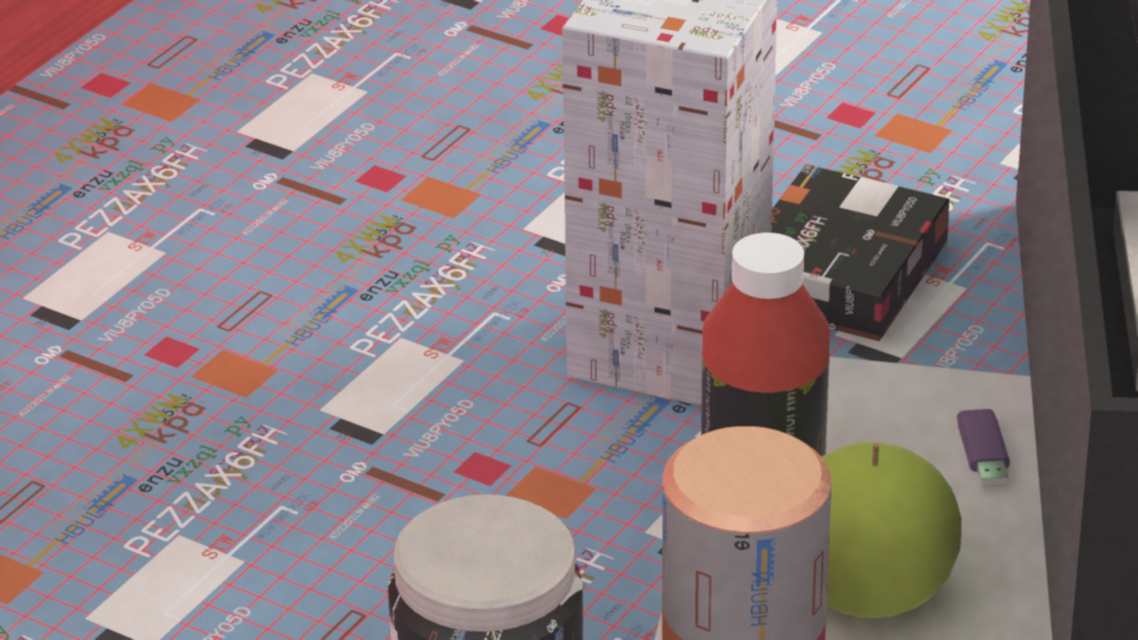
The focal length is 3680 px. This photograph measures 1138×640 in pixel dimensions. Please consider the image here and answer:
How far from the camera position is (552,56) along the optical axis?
76.09 inches

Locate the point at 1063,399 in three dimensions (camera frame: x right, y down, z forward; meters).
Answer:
(0.203, 0.033, 1.511)

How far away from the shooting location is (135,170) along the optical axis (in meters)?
1.85

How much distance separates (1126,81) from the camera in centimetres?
175.9

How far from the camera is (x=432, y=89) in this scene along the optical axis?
6.257 ft

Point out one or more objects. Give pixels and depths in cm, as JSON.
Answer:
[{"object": "box", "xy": [661, 179], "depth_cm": 161.4}]

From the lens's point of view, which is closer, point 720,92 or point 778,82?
point 720,92

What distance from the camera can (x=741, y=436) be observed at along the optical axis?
57.36 inches

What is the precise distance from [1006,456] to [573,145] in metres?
0.24

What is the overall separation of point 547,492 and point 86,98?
1.351 feet

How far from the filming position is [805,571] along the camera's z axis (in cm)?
143.6

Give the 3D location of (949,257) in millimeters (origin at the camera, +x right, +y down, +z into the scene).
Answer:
(184, -30, 1776)

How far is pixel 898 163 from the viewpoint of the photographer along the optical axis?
184.5 centimetres

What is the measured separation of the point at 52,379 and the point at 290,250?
14.7cm

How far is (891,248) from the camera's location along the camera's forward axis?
5.694 ft

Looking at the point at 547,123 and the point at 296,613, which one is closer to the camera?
the point at 296,613

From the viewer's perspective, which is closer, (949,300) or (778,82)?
(949,300)

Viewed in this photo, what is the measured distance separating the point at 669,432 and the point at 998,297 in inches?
7.47
